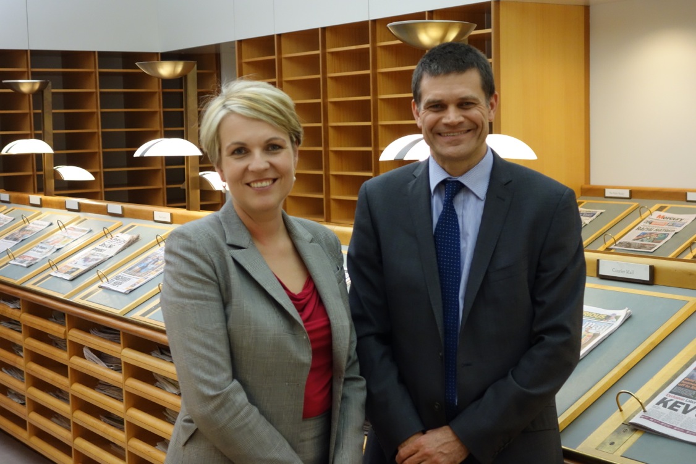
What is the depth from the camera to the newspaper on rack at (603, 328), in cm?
220.1
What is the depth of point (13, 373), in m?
4.305
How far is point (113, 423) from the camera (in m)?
3.475
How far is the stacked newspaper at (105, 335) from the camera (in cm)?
343.7
